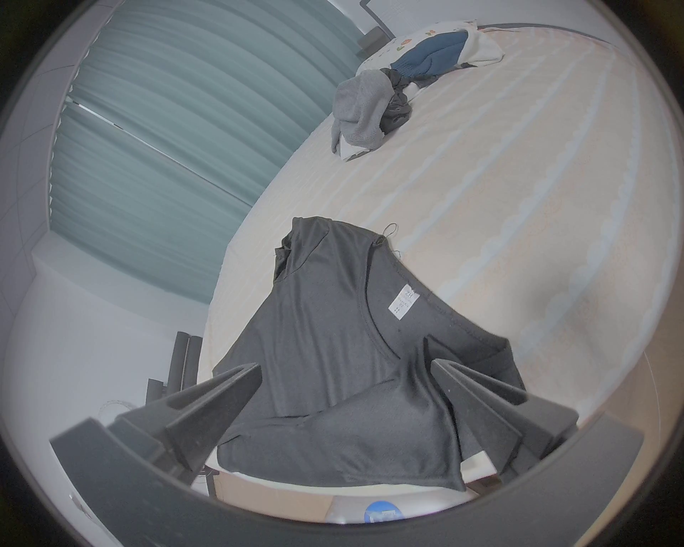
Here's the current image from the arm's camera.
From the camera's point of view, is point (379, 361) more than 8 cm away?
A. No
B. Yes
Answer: B.
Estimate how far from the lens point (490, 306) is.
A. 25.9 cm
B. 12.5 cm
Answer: B.
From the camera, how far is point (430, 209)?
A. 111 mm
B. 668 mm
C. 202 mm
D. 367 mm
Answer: C.
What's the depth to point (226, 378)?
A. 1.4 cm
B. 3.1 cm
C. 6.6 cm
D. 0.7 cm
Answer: C.
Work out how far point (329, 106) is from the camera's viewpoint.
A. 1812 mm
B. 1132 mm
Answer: B.
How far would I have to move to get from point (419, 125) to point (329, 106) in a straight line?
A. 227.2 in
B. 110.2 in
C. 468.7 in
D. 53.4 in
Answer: D.
